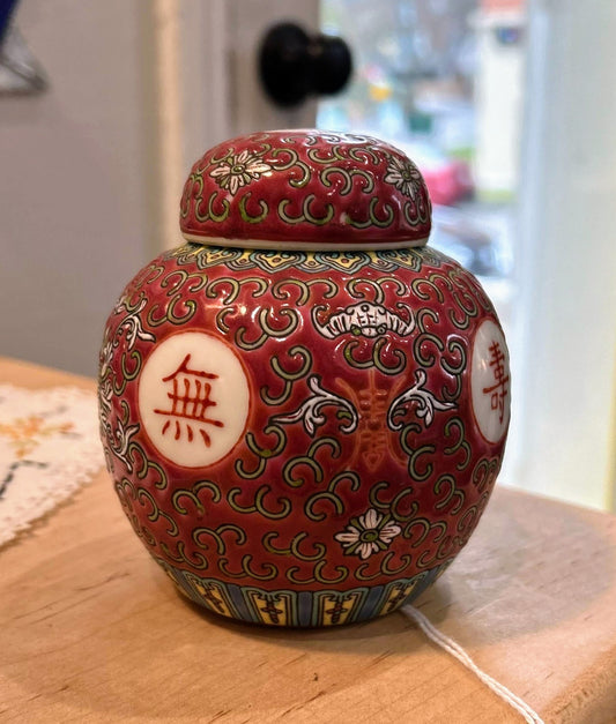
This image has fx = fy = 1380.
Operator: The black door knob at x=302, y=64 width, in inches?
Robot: I'd put it at 2 inches.
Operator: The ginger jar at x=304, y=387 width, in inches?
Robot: I'd put it at 4 inches.
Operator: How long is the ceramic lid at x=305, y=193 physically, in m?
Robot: Probably 0.06 meters.
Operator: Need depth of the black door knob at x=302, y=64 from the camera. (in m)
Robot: Maybe 0.90 meters.
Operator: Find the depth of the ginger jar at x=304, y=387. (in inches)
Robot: Depth: 14 inches.
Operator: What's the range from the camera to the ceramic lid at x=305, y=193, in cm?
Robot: Looks like 36 centimeters.
